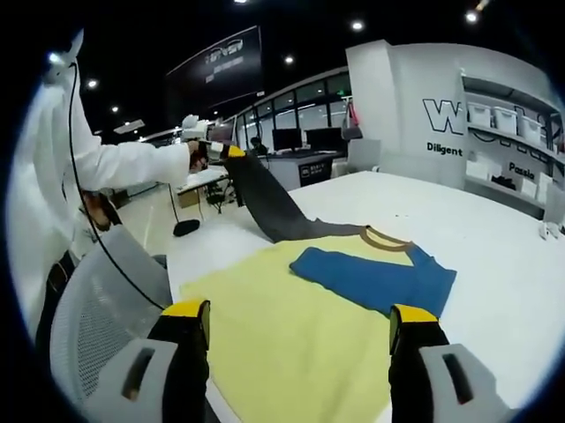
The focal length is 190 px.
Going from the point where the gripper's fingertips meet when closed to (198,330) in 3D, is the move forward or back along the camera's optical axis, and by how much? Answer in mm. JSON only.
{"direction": "back", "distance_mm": 57}

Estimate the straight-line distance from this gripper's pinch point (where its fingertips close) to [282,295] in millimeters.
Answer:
168

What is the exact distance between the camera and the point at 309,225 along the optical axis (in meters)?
0.499

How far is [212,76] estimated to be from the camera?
0.571 m

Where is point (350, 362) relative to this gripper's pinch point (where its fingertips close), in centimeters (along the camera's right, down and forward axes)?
(5.5, 11.0, 3.3)

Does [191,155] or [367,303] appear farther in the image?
[191,155]

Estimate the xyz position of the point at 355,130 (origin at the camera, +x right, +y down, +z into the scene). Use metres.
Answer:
(0.874, -1.245, 2.284)

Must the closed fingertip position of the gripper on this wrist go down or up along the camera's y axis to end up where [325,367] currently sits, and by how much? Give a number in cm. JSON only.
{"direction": "down", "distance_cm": 11.3}

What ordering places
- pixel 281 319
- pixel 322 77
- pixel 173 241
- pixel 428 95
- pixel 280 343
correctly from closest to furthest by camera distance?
pixel 280 343
pixel 281 319
pixel 173 241
pixel 428 95
pixel 322 77

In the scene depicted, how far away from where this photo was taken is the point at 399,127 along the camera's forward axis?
6.416ft

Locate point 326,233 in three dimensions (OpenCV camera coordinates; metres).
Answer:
(0.081, 0.034, 0.443)

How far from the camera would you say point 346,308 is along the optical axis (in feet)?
0.784

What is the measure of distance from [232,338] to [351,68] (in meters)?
3.188

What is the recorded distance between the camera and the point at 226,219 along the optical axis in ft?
1.955

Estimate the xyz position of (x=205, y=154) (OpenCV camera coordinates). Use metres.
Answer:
(-0.248, -0.186, 0.464)

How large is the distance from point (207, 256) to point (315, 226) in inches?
11.21

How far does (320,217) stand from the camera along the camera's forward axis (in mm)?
541

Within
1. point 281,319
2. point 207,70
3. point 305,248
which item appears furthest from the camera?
point 207,70

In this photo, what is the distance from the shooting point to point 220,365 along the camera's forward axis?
0.166 metres

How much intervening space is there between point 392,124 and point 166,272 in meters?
2.659

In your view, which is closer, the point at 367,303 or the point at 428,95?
the point at 367,303

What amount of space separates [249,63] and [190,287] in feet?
2.493

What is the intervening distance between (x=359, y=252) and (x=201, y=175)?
790mm

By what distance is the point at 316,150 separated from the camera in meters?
2.929

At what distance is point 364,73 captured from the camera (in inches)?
75.26

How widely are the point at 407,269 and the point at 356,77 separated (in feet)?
9.488

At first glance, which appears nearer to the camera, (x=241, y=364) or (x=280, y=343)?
(x=241, y=364)
